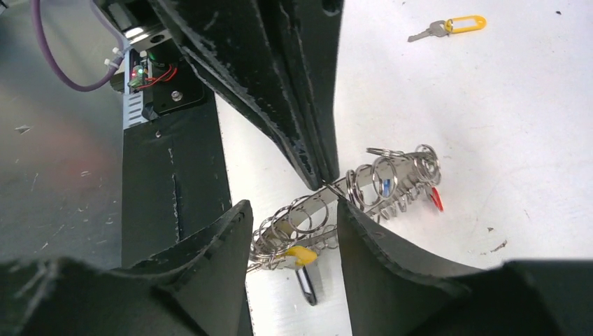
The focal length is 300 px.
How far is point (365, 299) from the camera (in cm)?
8.8
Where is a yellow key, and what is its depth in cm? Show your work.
Position in the image: (468, 24)
Edges: (444, 27), (485, 21)
Size in the image = sqrt((485 - 444)^2 + (27 - 21)^2) = 41 px
Actual size ≈ 5.2 cm
Distance = focal length * actual size / size in the image = 300 * 5.2 / 41 = 38.0 cm
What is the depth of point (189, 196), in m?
0.333
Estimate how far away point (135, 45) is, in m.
0.121
